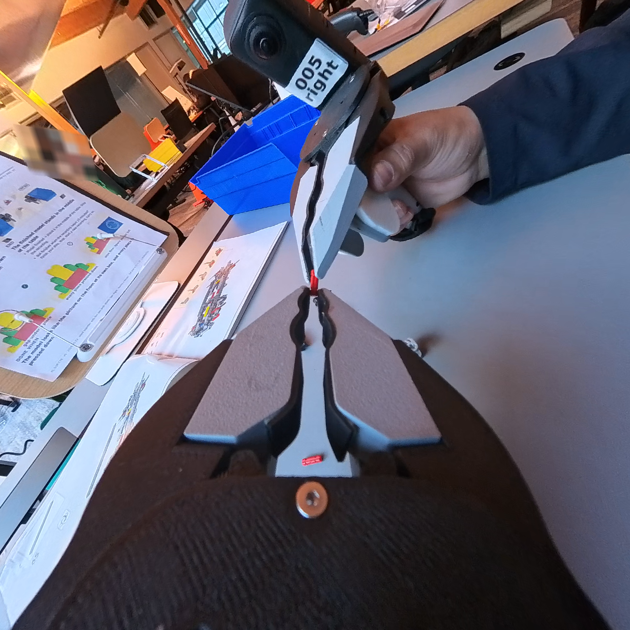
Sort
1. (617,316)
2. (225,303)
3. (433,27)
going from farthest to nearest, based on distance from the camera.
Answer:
(433,27) > (225,303) > (617,316)

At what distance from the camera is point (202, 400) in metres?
0.07

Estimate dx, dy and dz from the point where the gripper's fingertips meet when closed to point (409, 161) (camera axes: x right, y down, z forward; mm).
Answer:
(64, -89, 27)

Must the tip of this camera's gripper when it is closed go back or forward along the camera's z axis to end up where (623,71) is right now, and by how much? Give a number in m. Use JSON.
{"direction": "forward", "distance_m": 0.028}

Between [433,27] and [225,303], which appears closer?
[225,303]

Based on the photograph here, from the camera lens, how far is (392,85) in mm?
503

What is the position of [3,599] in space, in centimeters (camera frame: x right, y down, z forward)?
(-31.8, 29.2, 27.0)

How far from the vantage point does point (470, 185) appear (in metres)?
0.23

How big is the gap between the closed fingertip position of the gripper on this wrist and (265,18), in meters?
0.16

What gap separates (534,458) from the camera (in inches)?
5.31

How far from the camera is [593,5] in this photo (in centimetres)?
74.8

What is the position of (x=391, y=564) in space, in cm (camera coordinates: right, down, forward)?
(1.2, 4.0, 4.2)

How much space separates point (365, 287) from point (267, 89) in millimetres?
1196

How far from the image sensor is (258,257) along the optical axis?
1.364 ft

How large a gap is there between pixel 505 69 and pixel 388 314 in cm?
41.3

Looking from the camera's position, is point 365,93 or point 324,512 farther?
point 365,93

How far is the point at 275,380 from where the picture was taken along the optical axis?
0.08 m

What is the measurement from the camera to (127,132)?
1.62 m

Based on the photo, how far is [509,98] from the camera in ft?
0.65

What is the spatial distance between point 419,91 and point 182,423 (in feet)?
2.04

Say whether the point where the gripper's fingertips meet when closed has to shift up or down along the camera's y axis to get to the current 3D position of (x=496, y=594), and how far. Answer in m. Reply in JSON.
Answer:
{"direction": "down", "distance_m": 0.057}

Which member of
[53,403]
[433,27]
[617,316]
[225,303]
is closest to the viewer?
[617,316]

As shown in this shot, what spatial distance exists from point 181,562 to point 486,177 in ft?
0.99

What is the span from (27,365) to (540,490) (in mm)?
520

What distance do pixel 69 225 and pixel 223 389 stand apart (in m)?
0.53

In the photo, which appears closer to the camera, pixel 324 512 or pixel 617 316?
pixel 324 512

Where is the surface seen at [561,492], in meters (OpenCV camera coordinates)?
(0.116, 0.083, 0.124)
